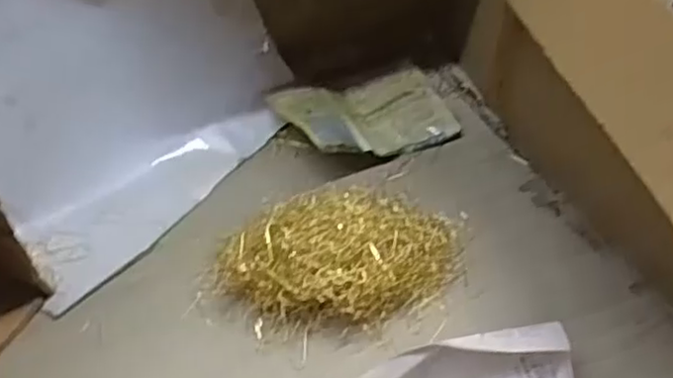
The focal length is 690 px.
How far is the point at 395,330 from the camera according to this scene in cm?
61.2

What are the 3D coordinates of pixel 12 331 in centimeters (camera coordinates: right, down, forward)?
(-28.8, 12.7, 61.0)

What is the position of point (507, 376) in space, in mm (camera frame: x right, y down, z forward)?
(140, 154, 564)

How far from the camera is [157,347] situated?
614 mm

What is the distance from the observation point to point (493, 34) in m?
0.775

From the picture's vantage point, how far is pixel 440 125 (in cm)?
77.8

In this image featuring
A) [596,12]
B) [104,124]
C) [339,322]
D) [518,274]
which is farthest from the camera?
[104,124]

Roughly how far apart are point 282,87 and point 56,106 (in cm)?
23.9

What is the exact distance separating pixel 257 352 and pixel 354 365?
9.0 centimetres

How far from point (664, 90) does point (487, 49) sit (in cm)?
32.7

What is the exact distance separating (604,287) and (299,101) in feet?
1.172

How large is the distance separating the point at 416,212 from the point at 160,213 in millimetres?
260

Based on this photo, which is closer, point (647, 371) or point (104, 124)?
point (647, 371)

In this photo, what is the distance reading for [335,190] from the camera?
26.46 inches

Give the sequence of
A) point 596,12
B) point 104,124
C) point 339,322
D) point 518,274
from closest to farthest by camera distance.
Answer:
point 596,12
point 339,322
point 518,274
point 104,124

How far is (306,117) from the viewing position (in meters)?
0.727

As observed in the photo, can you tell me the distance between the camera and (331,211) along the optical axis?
0.633 metres

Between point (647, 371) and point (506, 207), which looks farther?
point (506, 207)

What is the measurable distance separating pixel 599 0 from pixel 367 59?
409 mm

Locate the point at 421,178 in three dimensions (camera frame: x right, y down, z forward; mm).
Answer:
(91, -11, 740)

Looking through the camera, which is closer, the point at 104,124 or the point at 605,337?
the point at 605,337

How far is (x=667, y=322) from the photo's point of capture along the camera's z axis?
611 millimetres

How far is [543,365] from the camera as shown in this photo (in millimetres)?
567
